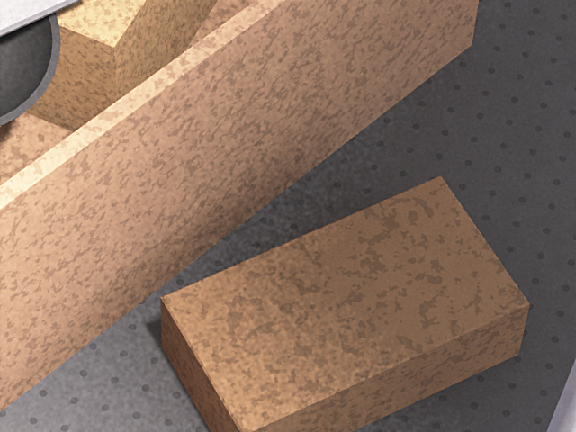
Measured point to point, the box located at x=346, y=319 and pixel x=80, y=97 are 143 mm apart.
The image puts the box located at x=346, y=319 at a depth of 807 mm.
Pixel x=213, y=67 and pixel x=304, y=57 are 56 mm apart.
